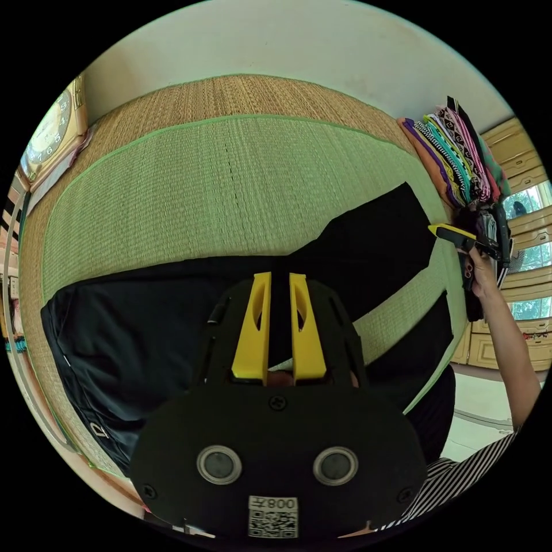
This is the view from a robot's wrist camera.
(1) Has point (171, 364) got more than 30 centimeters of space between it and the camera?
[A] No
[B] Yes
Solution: [A]
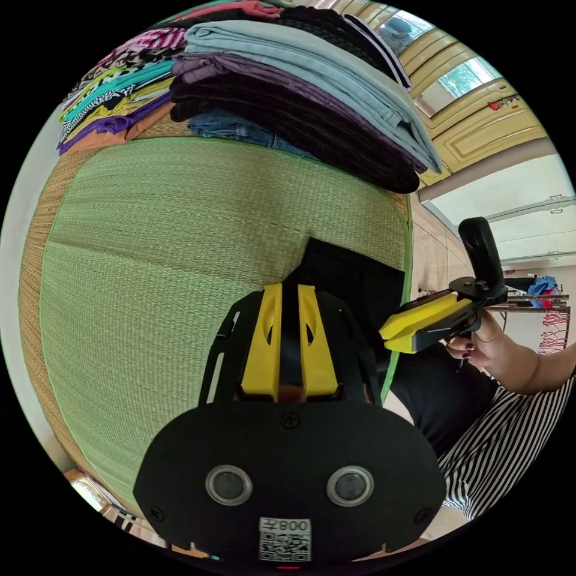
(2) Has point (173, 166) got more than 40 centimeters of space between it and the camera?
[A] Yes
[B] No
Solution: [B]
